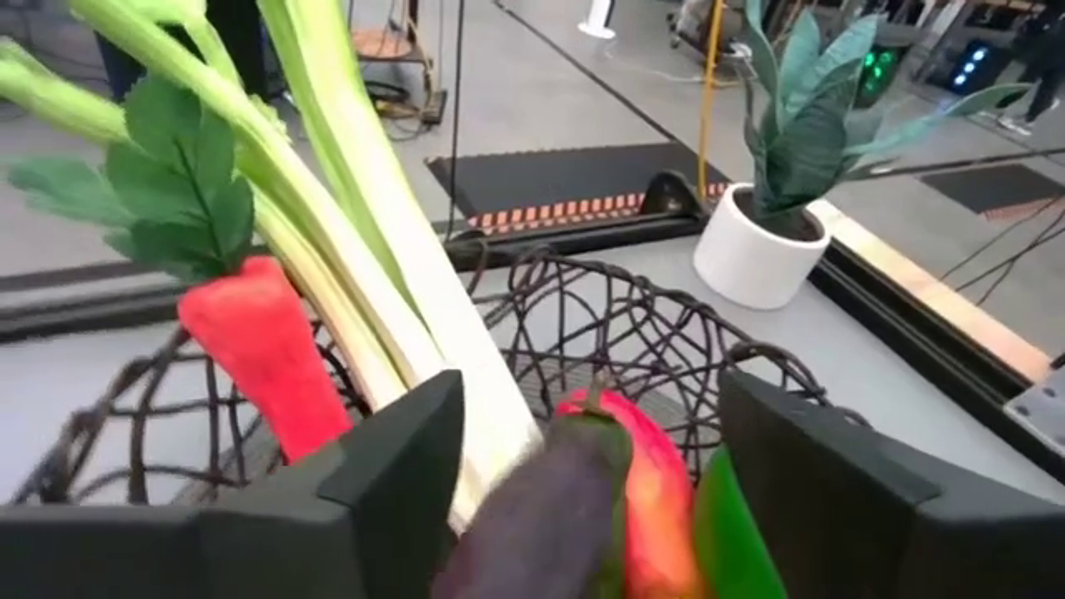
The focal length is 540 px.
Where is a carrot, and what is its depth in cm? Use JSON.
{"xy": [267, 360], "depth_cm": 19.1}
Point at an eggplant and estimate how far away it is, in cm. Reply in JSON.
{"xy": [541, 498], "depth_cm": 18.3}
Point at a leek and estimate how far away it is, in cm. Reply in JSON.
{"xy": [391, 265], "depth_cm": 23.0}
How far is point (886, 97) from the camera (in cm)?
447.9
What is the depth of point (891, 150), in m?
0.389
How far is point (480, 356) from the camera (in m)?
0.238
